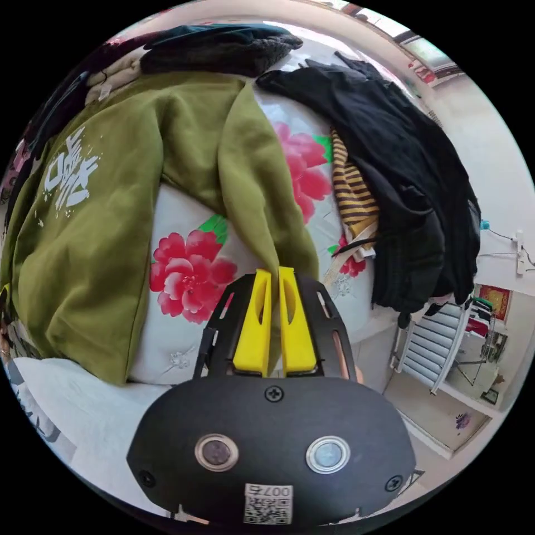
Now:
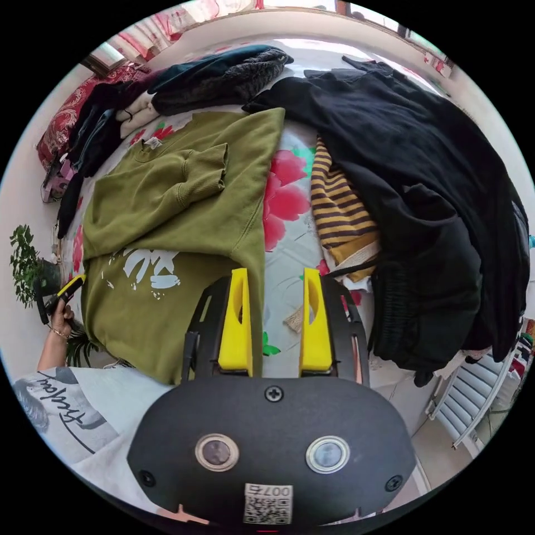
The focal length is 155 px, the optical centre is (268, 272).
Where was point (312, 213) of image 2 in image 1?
[335, 196]
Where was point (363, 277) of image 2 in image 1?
[370, 247]
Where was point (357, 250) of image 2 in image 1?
[366, 227]
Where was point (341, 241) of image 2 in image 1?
[357, 220]
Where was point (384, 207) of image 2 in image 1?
[389, 200]
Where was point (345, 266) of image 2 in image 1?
[359, 239]
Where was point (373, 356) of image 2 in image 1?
[377, 306]
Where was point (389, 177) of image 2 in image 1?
[390, 177]
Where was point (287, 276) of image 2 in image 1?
[319, 248]
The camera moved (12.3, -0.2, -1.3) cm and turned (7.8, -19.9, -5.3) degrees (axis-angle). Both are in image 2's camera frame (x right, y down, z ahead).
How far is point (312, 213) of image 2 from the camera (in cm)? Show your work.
Same point in image 1: (335, 196)
Lens distortion: too large to triangulate
Depth ≈ 19.2 cm
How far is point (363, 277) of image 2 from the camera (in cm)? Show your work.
Same point in image 1: (370, 247)
Lens distortion: too large to triangulate
Depth ≈ 16.7 cm
